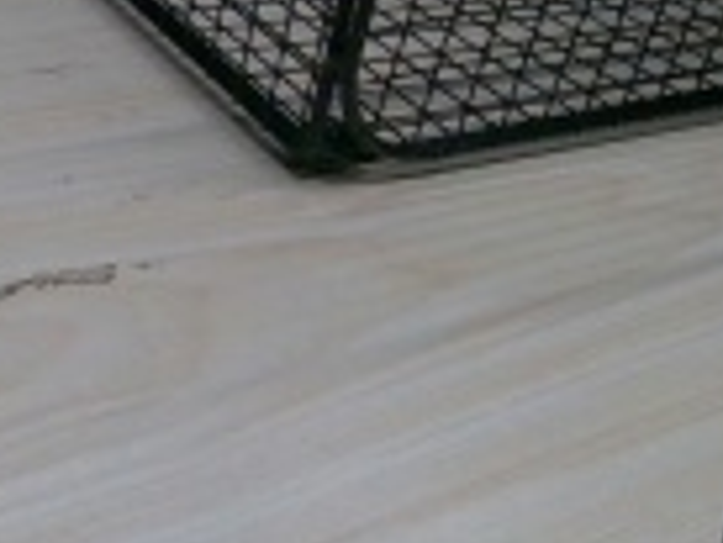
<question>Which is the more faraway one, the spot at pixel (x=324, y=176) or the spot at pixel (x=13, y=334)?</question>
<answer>the spot at pixel (x=324, y=176)</answer>
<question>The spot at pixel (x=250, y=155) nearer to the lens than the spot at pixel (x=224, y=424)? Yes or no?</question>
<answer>no</answer>
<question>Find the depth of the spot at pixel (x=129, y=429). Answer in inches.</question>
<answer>7.6in</answer>
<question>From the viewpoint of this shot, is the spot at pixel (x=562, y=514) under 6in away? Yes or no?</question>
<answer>no</answer>
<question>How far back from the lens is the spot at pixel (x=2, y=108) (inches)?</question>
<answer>10.6in</answer>
